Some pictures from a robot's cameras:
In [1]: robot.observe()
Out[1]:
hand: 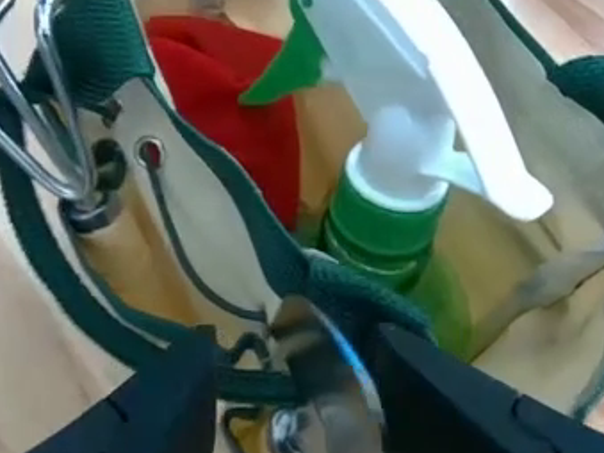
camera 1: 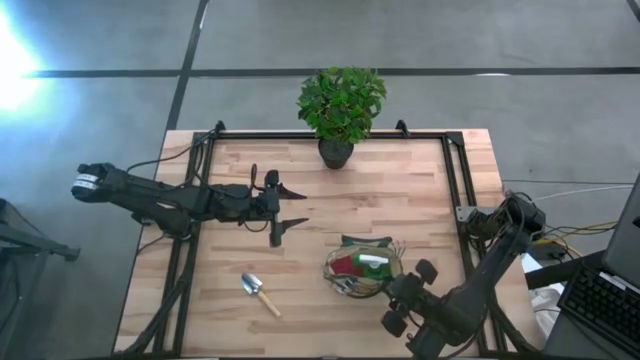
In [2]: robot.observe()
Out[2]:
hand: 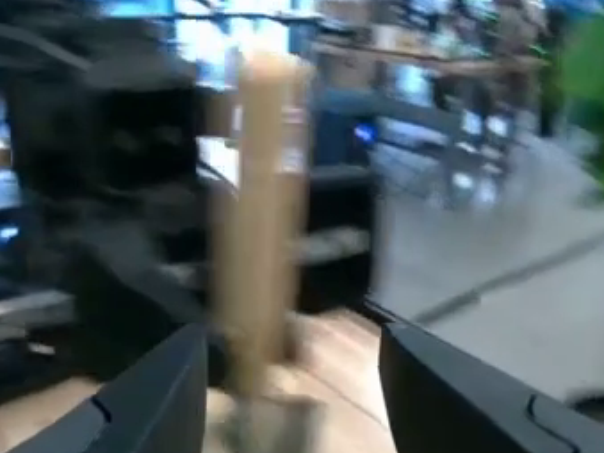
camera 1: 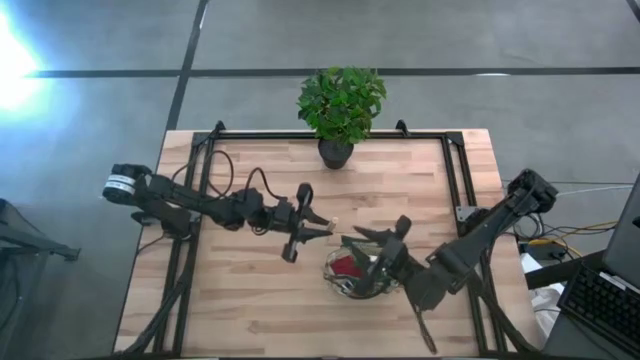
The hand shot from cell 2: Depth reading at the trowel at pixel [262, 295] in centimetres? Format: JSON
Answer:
{"estimate_cm": 14.3}
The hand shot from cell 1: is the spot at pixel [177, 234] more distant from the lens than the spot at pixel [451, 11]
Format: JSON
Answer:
{"estimate": false}
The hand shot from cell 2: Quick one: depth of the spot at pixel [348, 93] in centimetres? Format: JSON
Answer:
{"estimate_cm": 401.8}
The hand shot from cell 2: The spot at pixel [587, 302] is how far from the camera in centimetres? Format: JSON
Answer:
{"estimate_cm": 267.8}
